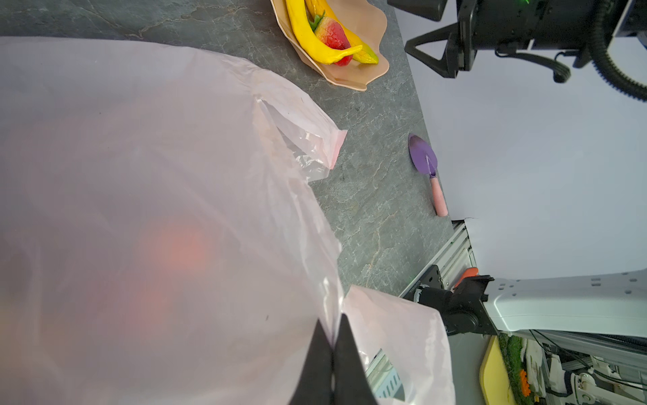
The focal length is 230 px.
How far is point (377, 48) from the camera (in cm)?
42.6
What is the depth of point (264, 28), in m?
0.340
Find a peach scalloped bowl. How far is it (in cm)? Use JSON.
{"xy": [360, 16], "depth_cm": 41.0}
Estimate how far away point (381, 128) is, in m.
0.490
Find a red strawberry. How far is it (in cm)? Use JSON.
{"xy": [329, 31], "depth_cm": 35.2}
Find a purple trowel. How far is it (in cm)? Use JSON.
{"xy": [423, 156], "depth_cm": 55.1}
